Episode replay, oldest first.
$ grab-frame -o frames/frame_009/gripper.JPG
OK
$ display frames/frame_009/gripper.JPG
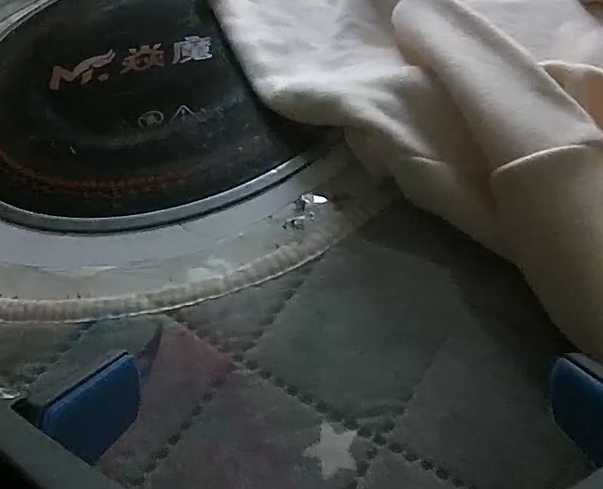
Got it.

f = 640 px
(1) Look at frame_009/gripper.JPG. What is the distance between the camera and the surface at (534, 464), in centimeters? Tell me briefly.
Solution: About 17.2 cm from the camera.
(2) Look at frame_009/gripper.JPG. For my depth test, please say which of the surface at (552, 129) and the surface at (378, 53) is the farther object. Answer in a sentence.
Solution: The surface at (378, 53), it's more distant.
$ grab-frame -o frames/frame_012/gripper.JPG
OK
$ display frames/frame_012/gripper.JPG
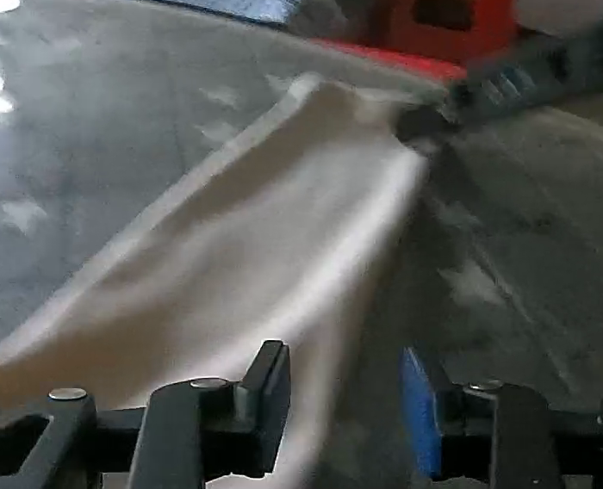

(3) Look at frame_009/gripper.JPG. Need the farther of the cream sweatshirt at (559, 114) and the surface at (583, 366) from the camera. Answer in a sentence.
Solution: The cream sweatshirt at (559, 114) is more distant.
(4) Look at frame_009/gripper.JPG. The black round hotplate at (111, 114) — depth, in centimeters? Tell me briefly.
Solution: Close to 29.3 cm.
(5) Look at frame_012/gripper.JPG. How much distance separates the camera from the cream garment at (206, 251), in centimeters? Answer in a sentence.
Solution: The camera is 22.6 cm from the cream garment at (206, 251).
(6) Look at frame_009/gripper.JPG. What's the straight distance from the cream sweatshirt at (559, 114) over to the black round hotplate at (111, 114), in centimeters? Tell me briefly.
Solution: Just about 20.2 cm.
